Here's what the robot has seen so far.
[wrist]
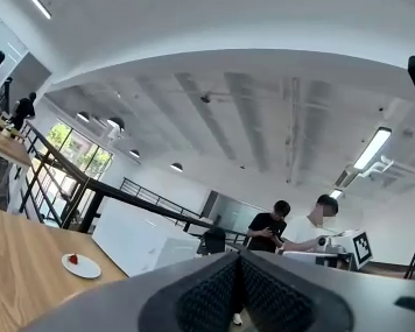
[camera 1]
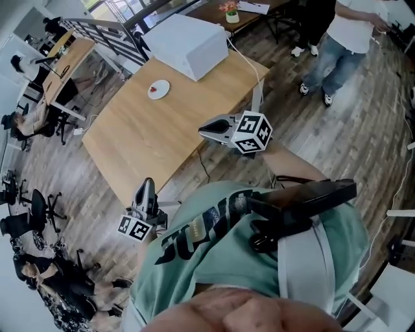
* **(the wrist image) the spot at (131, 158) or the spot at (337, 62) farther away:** The spot at (131, 158).
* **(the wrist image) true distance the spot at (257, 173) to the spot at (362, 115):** 4.75 m.
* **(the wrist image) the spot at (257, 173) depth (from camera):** 6.66 m.
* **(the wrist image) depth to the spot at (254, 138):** 4.79 m.
